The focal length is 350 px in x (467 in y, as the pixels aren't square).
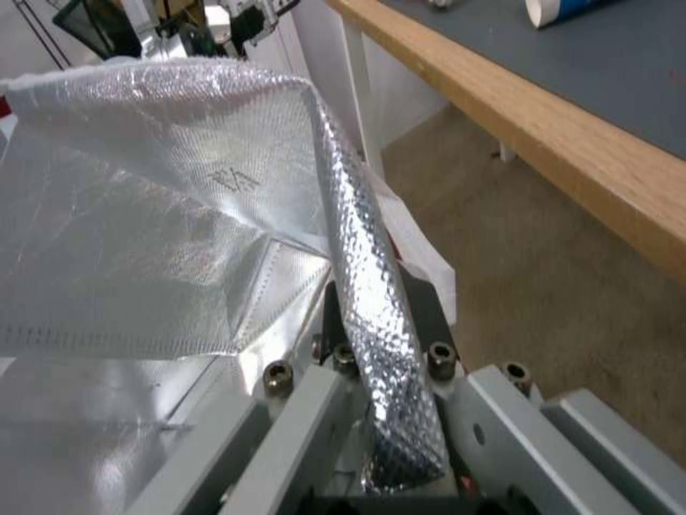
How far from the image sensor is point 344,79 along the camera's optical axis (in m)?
1.50

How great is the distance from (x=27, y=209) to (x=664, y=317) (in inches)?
45.76

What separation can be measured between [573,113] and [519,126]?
35 mm

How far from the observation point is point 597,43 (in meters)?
0.28

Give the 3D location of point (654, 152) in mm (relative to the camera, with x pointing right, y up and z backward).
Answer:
(181, 48, -200)

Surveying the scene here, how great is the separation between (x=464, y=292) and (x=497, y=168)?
468 millimetres

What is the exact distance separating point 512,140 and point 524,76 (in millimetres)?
57

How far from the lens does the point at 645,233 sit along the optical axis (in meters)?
0.18

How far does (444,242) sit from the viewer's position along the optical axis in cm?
121.2

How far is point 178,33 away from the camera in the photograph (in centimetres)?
43.2

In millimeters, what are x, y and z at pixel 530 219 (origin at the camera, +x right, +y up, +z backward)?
(610, 104, -1130)

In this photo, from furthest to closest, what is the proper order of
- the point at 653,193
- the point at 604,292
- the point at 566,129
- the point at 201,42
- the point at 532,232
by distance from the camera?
the point at 532,232
the point at 604,292
the point at 201,42
the point at 566,129
the point at 653,193

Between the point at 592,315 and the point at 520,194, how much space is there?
415 mm

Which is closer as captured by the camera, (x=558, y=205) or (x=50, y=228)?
(x=50, y=228)

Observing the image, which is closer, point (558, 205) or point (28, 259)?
point (28, 259)

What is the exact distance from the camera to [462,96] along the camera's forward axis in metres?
0.32

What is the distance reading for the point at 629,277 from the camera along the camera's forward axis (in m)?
0.92

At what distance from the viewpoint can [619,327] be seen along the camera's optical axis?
0.86m

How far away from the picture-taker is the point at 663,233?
17.3 centimetres

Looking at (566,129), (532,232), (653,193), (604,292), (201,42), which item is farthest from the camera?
(532,232)

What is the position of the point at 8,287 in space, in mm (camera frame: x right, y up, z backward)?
(-187, -10, -191)

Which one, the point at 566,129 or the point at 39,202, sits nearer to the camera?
the point at 39,202

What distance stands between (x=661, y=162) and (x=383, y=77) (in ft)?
4.65
